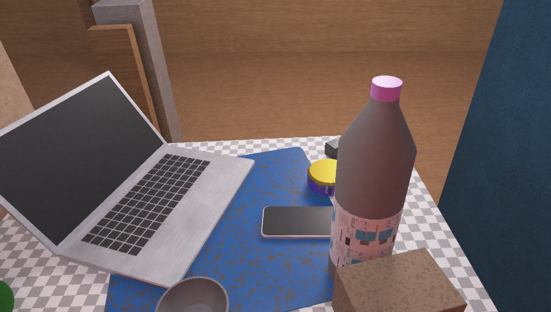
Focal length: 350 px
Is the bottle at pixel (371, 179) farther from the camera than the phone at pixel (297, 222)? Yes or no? no
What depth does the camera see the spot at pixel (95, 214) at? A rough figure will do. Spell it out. twenty-five inches
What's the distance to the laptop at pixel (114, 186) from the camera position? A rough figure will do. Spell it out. twenty-seven inches
